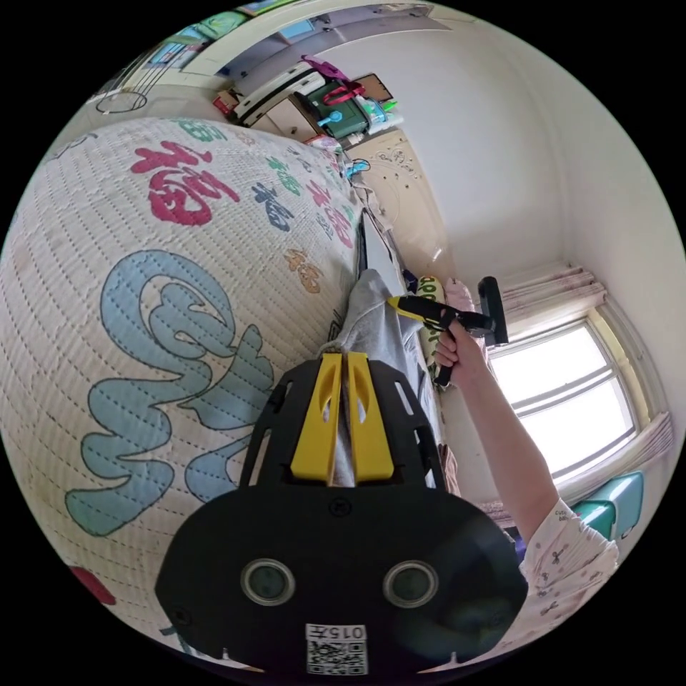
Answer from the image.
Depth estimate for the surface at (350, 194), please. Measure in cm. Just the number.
95.6

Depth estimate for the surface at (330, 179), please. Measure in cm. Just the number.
66.6

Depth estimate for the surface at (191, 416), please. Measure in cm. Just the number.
10.2

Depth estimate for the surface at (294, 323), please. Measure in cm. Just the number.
22.4

